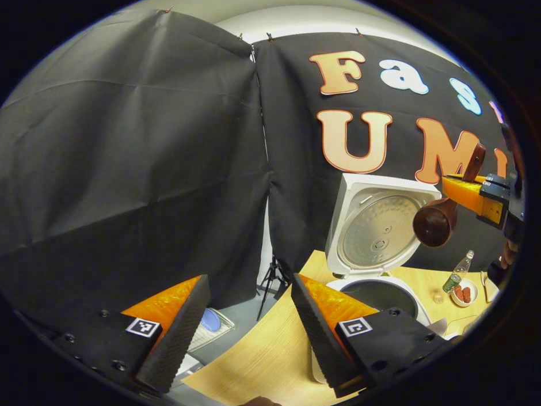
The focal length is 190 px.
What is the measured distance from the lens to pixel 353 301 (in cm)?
9.7

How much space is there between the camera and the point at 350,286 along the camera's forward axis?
34.5 centimetres

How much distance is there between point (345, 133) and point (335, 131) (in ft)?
0.169

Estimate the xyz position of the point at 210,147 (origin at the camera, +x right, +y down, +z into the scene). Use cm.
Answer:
(-21.7, -23.6, 62.3)

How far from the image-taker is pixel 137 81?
1.048 feet

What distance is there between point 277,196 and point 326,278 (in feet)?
1.976

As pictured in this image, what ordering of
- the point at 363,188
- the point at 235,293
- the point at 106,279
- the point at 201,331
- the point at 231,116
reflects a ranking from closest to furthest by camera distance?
the point at 363,188
the point at 106,279
the point at 231,116
the point at 201,331
the point at 235,293

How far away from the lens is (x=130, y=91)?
31.4cm

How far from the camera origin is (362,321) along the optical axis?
0.220 feet

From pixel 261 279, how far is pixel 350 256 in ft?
3.693

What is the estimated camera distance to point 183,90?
46.6cm

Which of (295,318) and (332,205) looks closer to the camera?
(295,318)

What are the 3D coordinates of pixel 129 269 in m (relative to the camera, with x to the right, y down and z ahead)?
(-0.412, 0.229, 0.393)

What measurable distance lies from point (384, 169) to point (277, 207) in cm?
62.7

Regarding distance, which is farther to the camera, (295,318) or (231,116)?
(231,116)

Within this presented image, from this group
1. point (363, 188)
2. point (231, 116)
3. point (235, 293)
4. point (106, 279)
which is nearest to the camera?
point (363, 188)

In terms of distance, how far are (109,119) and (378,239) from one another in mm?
722

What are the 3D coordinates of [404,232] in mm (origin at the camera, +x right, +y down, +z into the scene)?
(296, 71, 321)

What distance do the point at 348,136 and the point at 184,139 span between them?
67.3cm

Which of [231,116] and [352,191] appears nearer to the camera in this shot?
[352,191]

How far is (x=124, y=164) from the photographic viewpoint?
35.5 cm

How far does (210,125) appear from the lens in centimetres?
59.4

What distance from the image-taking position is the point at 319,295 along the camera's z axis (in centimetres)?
10.9
